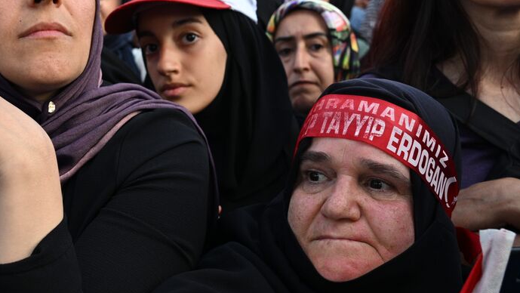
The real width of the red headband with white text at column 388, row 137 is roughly 4.8 centimetres.
